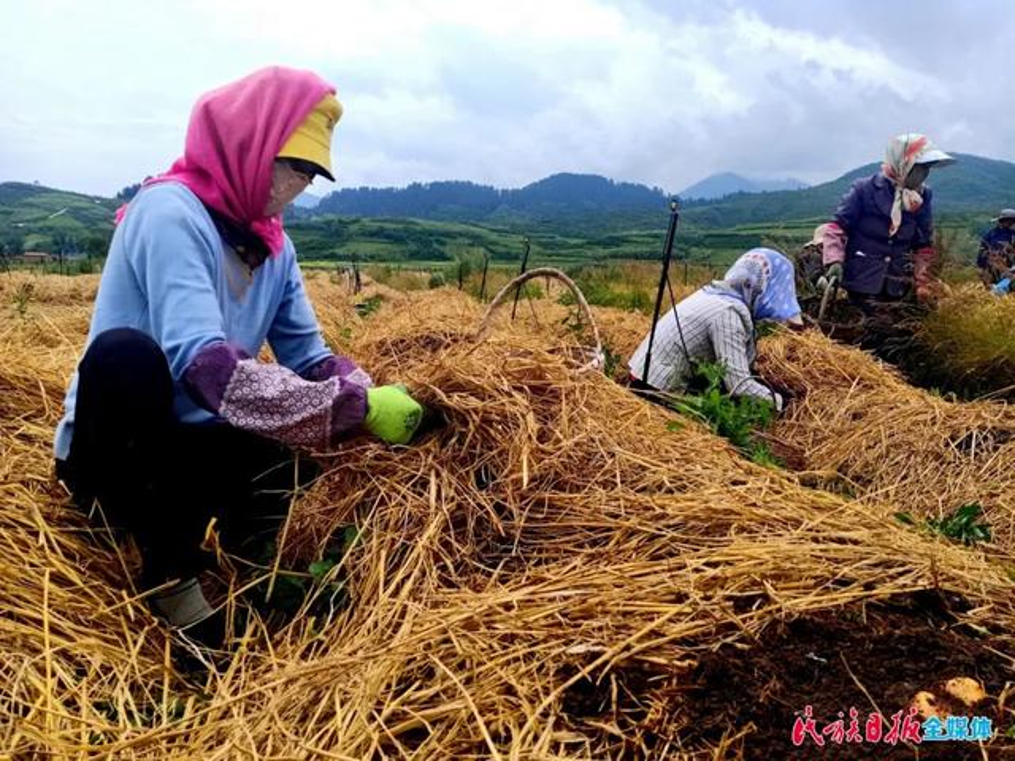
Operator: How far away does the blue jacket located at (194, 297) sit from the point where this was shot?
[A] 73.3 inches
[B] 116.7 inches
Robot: A
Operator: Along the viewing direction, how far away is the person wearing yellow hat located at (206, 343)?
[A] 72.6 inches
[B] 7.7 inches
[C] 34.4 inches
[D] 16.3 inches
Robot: A
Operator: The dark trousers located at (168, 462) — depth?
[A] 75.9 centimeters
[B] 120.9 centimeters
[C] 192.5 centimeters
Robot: C
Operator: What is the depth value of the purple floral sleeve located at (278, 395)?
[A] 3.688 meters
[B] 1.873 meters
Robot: B
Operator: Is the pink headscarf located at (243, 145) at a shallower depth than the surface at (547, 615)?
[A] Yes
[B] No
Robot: B
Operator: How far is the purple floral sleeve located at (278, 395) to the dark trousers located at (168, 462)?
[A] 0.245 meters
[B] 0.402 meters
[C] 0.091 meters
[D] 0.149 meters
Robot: A
